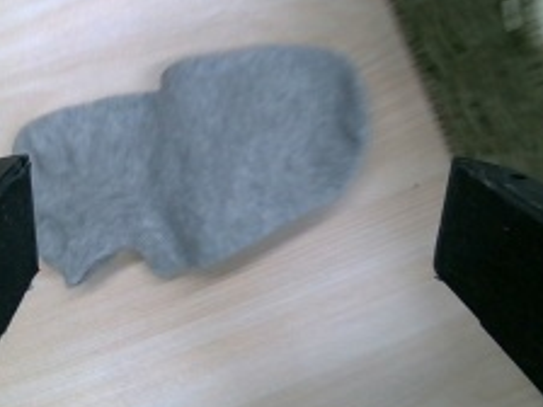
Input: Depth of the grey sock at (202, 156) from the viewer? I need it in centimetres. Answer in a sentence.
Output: Its depth is about 22.1cm.
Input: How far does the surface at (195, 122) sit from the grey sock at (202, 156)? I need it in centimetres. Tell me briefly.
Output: Straight line: 1.5cm.
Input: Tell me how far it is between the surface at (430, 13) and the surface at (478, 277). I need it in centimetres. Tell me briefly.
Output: About 13.8cm, straight-line.
